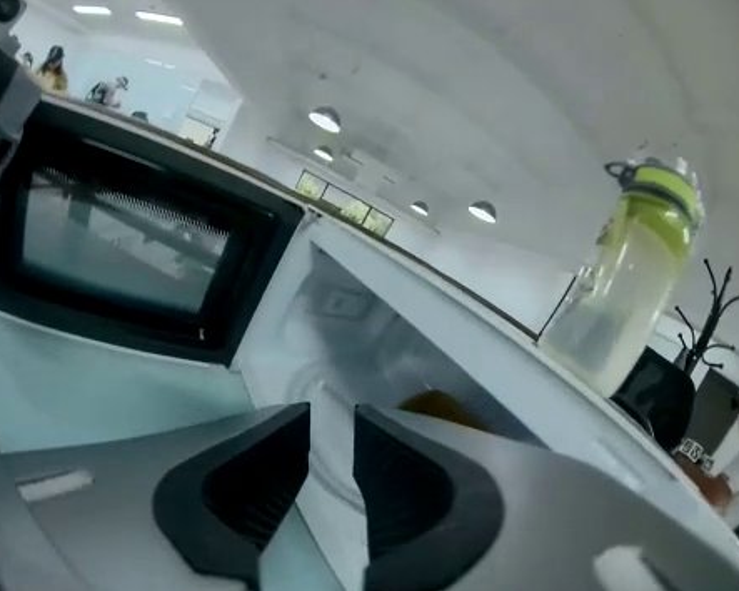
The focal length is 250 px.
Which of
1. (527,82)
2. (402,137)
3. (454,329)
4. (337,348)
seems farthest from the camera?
(402,137)

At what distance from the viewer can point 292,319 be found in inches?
13.71

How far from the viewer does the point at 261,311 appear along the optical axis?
0.300 metres

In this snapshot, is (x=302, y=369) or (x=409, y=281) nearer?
(x=409, y=281)

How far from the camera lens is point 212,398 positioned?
0.866 feet

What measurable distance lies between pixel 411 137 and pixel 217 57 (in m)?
4.081

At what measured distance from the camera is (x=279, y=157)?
644.9cm

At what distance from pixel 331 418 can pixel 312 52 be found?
535.8 cm

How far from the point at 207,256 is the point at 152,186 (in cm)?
9.6

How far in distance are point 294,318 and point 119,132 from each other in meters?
0.303

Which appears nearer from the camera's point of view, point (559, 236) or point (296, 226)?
point (296, 226)

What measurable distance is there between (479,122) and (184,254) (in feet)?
16.354

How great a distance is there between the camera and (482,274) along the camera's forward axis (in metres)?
5.810

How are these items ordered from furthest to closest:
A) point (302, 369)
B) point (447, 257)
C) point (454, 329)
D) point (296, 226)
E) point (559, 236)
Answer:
point (447, 257) → point (559, 236) → point (302, 369) → point (296, 226) → point (454, 329)

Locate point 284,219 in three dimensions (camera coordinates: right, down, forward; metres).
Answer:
(-0.093, -0.084, 0.260)

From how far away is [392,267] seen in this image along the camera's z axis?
20.9 centimetres

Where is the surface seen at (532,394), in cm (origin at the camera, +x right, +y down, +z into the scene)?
(9.6, 5.7, 13.3)

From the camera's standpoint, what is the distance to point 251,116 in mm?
4484

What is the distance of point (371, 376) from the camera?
464 millimetres

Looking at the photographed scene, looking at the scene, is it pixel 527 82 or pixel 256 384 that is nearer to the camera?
pixel 256 384

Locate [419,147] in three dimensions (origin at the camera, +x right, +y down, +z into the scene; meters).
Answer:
(1.225, -3.344, 5.299)

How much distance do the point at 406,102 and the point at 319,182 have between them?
392.1cm

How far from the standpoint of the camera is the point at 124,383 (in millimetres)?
195
